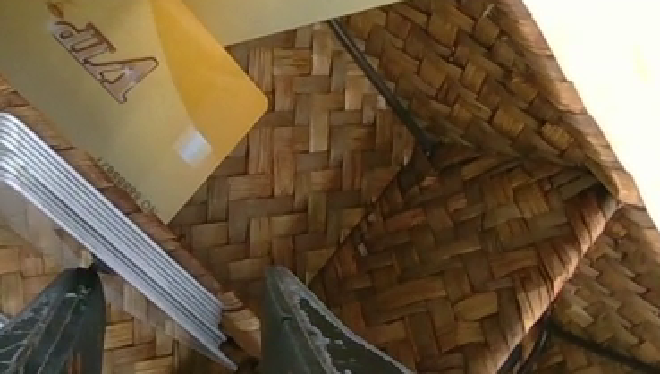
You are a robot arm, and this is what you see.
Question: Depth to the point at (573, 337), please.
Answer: 30.8 centimeters

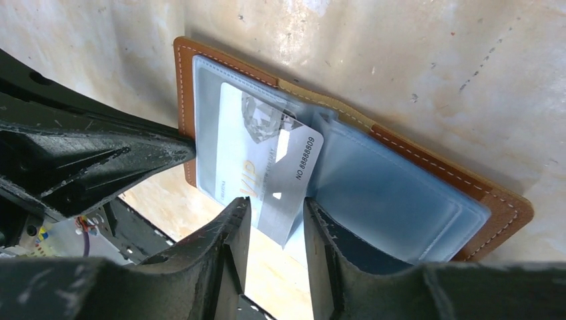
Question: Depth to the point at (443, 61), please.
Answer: 9.1 centimeters

